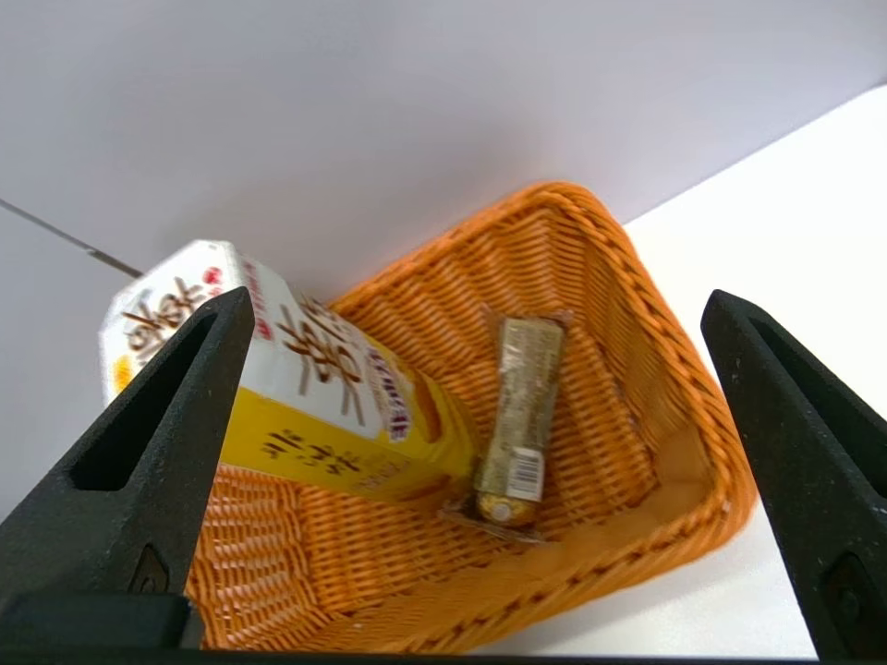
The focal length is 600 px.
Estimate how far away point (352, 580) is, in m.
0.363
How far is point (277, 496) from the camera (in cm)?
39.7
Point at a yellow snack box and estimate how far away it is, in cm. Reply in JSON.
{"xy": [325, 405], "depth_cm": 21.2}
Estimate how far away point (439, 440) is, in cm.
29.4
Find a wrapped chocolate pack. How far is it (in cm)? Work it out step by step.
Pixel: (517, 424)
Endpoints: (491, 532), (516, 318)
Span in the image = sqrt((516 - 491)^2 + (532 - 318)^2) = 215 px
Physical span ≈ 11.6 cm
Distance from the camera = focal length * physical span / span in the image = 600 * 11.6 / 215 = 32.4 cm
